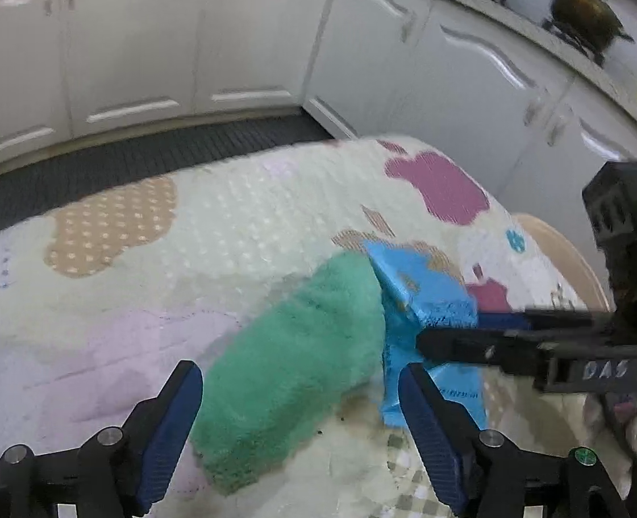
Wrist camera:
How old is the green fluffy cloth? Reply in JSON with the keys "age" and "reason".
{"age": null, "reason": "The cloth's age can't be told from a photo."}
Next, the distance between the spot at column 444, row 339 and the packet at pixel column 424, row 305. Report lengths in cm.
3.1
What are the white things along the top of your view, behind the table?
White cabinets
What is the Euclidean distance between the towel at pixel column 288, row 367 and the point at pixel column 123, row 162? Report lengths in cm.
112.9
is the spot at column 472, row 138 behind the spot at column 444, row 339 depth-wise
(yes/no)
yes
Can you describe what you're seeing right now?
Black gripper fingers are around a green fluffy cloth and a blue packet on a table with a colourful patterned cover, with white cabinets behind.
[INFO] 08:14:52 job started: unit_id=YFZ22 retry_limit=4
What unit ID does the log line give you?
YFZ22
